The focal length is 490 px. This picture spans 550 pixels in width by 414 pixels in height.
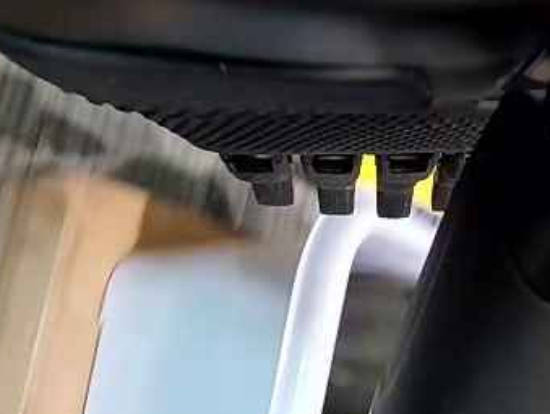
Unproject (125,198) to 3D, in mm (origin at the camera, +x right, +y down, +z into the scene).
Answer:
(-140, -6, 517)

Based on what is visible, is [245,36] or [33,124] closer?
[245,36]

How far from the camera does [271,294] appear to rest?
1.000 ft

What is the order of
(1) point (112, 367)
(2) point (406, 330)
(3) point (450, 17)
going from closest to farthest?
1. (3) point (450, 17)
2. (2) point (406, 330)
3. (1) point (112, 367)

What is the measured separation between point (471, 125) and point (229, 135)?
4.4 centimetres

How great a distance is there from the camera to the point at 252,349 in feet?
1.013

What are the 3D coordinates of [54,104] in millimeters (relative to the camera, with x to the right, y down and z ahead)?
(-263, -122, 682)

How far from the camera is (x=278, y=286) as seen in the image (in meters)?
0.304

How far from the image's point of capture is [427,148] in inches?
3.60

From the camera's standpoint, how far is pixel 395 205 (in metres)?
0.152

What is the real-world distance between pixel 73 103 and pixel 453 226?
70.4 cm

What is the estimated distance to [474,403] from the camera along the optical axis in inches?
2.21

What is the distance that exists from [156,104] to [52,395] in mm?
504

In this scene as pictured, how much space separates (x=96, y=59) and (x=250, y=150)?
4.5 cm

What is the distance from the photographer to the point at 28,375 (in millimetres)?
479

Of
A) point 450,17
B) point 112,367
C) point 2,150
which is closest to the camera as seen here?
point 450,17

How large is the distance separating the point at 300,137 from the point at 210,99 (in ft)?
0.085

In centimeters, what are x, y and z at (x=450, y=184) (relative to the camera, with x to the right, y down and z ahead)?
(4.8, -0.7, 13.0)

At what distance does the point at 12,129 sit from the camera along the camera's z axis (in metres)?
0.655

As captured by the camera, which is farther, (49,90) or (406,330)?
(49,90)

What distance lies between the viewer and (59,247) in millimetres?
490

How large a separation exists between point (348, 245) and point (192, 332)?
0.485ft

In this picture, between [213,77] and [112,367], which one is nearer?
[213,77]
